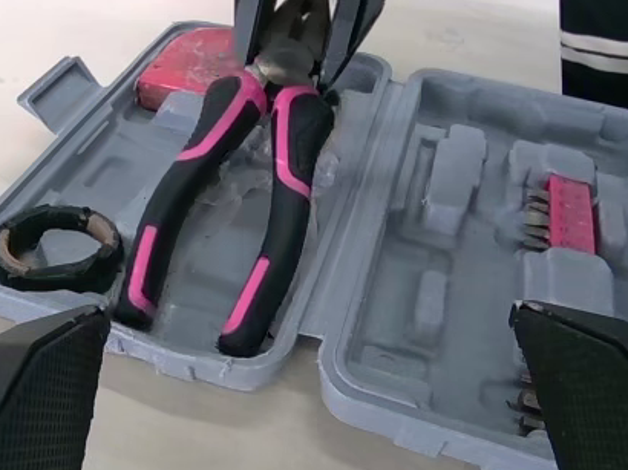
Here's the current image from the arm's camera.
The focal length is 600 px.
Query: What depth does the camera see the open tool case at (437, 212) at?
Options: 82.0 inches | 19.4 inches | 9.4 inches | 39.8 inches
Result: 9.4 inches
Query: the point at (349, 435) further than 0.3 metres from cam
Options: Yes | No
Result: No
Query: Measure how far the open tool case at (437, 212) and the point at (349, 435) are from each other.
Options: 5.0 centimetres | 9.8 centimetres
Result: 9.8 centimetres
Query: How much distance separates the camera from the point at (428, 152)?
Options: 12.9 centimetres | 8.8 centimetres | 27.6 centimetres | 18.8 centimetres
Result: 27.6 centimetres
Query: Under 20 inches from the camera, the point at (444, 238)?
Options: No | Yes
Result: Yes
